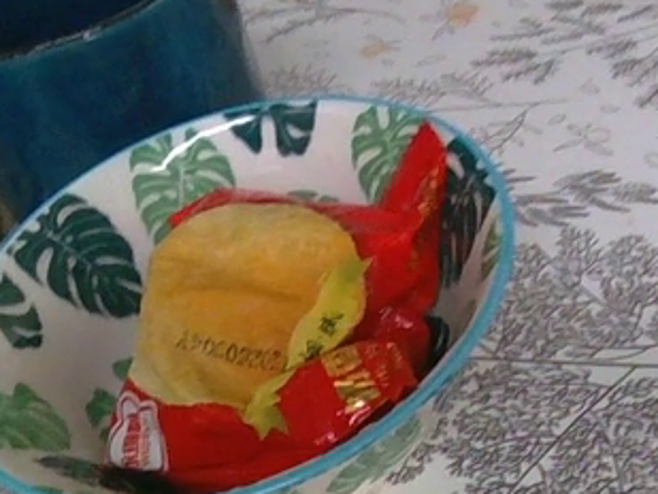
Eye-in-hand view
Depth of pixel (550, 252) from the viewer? About 9.4 inches from the camera.
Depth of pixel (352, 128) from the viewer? About 8.6 inches from the camera.
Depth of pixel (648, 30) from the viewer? About 12.4 inches from the camera.
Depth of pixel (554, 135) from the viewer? About 11.0 inches from the camera.
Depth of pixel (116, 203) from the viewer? About 8.8 inches from the camera.
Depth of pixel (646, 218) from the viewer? About 9.4 inches from the camera.
